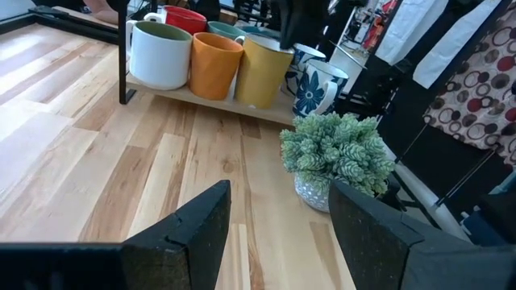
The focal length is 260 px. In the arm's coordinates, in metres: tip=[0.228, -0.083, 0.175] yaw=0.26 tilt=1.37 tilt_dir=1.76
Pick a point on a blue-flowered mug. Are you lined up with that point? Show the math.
Blue-flowered mug: at (323, 80)
Going straight down, the gripper lands: below the image
Gap right in the image: about 0.122 m
Gap up in the image: about 0.377 m
Image right, in the arm's axes = (cos(yaw), sin(yaw)) = (cos(0.26), sin(0.26)) = (0.966, 0.257)
Image up, in the arm's axes = (-sin(yaw), cos(yaw)) = (-0.257, 0.966)
Move = gap right * image right + gap up * image up = 0.122 * (0.966, 0.257) + 0.377 * (-0.257, 0.966) = (0.021, 0.396) m
New position = tip + move = (0.228, -0.083) + (0.021, 0.396) = (0.249, 0.313) m
Length of the move = sqrt(0.021^2 + 0.396^2) = 0.397 m
Lined up (within 0.02 m)? 0.397 >= 0.02, so no
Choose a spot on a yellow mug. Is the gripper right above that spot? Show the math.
Yellow mug: at (266, 60)
Going straight down, the gripper lands: below the image
Gap right in the image: about 0.012 m
Gap up in the image: about 0.372 m
Image right, in the arm's axes = (cos(yaw), sin(yaw)) = (cos(0.26), sin(0.26)) = (0.966, 0.257)
Image up, in the arm's axes = (-sin(yaw), cos(yaw)) = (-0.257, 0.966)
Move = gap right * image right + gap up * image up = 0.012 * (0.966, 0.257) + 0.372 * (-0.257, 0.966) = (-0.084, 0.362) m
New position = tip + move = (0.228, -0.083) + (-0.084, 0.362) = (0.144, 0.279) m
Length of the move = sqrt((-0.084)^2 + 0.362^2) = 0.372 m
Lined up (within 0.02 m)? 0.372 >= 0.02, so no
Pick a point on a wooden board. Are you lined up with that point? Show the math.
Wooden board: at (278, 113)
Going straight down, the gripper lands: below the image
Gap right in the image: about 0.070 m
Gap up in the image: about 0.397 m
Image right, in the arm's axes = (cos(yaw), sin(yaw)) = (cos(0.26), sin(0.26)) = (0.966, 0.257)
Image up, in the arm's axes = (-sin(yaw), cos(yaw)) = (-0.257, 0.966)
Move = gap right * image right + gap up * image up = 0.070 * (0.966, 0.257) + 0.397 * (-0.257, 0.966) = (-0.034, 0.401) m
New position = tip + move = (0.228, -0.083) + (-0.034, 0.401) = (0.194, 0.318) m
Length of the move = sqrt((-0.034)^2 + 0.401^2) = 0.402 m
Lined up (within 0.02 m)? 0.402 >= 0.02, so no
